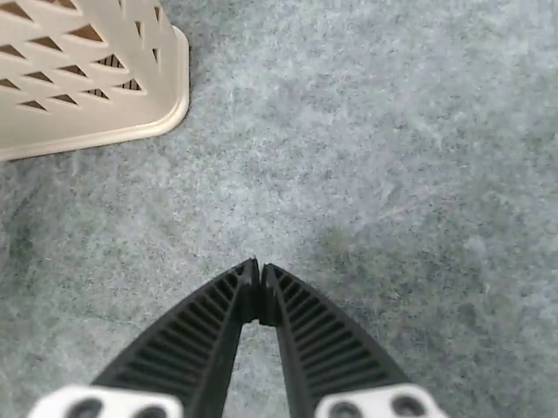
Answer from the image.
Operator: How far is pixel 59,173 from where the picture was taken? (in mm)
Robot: Close to 208 millimeters.
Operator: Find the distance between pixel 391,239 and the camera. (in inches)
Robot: Maybe 6.5 inches.
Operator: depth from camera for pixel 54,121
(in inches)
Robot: Somewhere near 7.5 inches.
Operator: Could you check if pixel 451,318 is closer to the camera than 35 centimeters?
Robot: yes
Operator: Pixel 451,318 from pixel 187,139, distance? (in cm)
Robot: Around 14.7 centimeters.
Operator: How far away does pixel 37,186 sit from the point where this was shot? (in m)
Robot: Maybe 0.207 meters.
